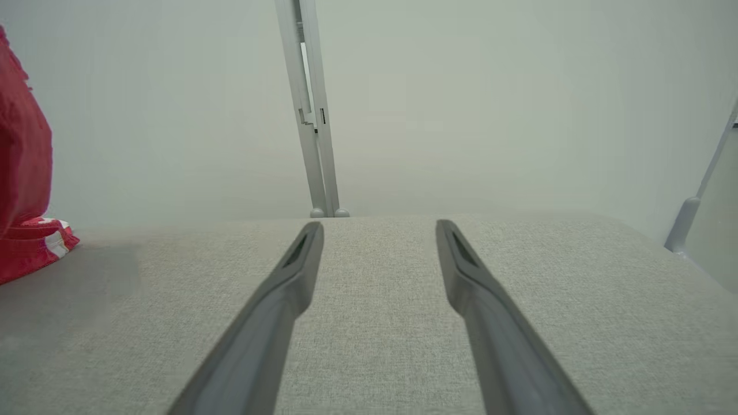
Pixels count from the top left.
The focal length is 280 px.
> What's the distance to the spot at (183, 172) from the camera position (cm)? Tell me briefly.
About 75.4 cm.
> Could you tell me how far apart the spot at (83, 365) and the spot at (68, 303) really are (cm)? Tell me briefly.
Somewhere around 11.8 cm.
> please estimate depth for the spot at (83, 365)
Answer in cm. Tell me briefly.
23.1 cm, roughly.
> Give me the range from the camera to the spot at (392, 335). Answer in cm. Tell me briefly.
Somewhere near 24.3 cm.
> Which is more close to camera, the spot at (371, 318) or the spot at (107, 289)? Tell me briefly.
Looks like the spot at (371, 318).
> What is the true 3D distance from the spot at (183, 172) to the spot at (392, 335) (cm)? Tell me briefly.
roughly 75.5 cm
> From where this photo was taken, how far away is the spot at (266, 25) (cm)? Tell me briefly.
It's roughly 59.4 cm from the lens.
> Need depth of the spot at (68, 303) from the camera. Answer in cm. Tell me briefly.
Looks like 30.2 cm.
